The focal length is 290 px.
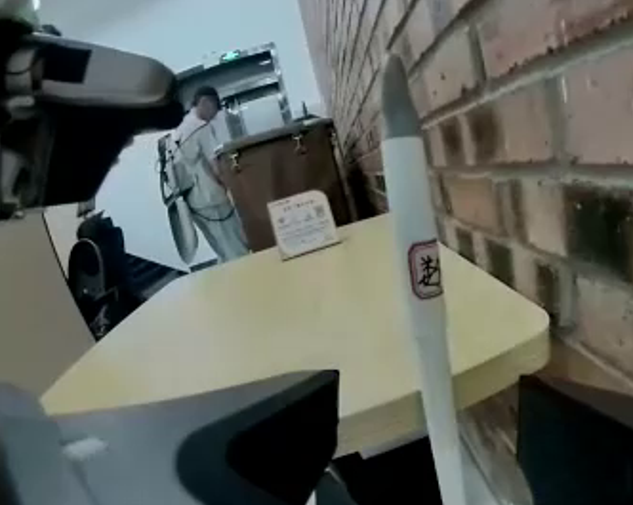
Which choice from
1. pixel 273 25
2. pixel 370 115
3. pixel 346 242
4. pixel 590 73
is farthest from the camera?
pixel 273 25

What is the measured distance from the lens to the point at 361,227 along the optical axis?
0.652m

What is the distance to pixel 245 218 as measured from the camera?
3.502ft

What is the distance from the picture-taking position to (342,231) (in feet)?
2.230

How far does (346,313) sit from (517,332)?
169 mm

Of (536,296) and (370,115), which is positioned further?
(370,115)

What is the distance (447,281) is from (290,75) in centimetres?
507.5

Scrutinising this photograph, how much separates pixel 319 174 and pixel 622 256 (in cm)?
95.2

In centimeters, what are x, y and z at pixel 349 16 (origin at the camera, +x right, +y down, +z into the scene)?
(3.4, -52.3, 53.8)

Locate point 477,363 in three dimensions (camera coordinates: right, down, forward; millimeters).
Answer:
(93, 71, 151)

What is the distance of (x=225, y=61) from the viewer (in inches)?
176.05

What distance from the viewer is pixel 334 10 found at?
2.317ft

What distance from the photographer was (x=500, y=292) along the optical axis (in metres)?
0.207

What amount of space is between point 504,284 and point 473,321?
5.7 centimetres

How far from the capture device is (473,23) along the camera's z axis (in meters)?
0.143

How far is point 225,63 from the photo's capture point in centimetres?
449.8

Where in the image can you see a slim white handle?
(428, 363)

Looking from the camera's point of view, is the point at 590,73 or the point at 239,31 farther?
the point at 239,31
